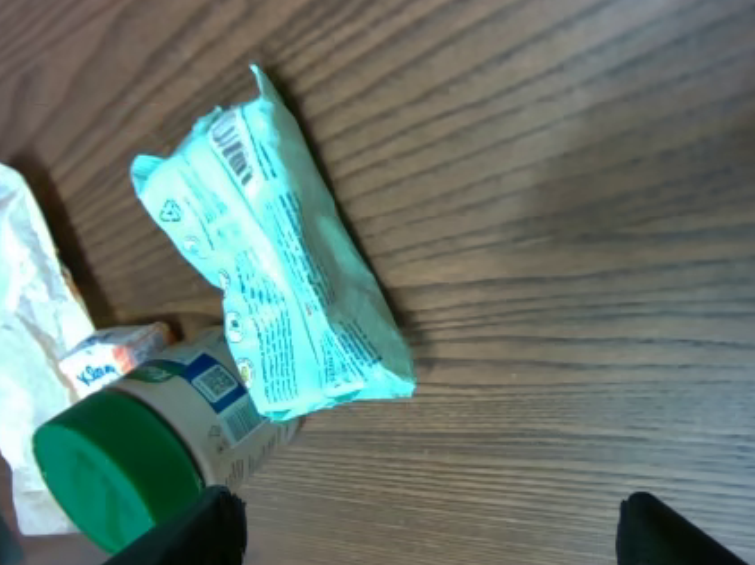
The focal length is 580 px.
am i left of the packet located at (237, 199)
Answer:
Nope
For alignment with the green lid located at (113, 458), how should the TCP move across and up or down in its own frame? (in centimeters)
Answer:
11.3 centimeters to the left / 5.7 centimeters down
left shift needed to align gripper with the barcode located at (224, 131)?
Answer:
Yep
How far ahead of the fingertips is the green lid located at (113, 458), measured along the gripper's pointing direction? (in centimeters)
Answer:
8.4 centimeters
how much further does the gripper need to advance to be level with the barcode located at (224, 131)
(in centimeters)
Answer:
12.9 centimeters
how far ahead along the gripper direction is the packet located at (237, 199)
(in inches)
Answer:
5.1 inches
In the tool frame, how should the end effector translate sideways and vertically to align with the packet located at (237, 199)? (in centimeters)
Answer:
7.4 centimeters to the left / 2.1 centimeters up
